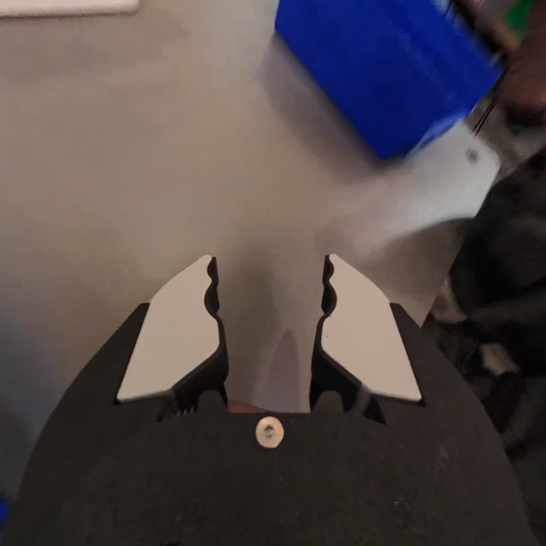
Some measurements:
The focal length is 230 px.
1. is the point at (194,461) closer than 2.2 centimetres to the camera
Answer yes or no.
No.
2. Judging from the image, how far is the point at (18,479) from the point at (535,419)? Reply in plain English.
Approximately 41.7 centimetres.
3. what's the gap in depth from the point at (535,169) to the point at (440,173)
Reply in plain English.
Around 12.4 centimetres deeper.
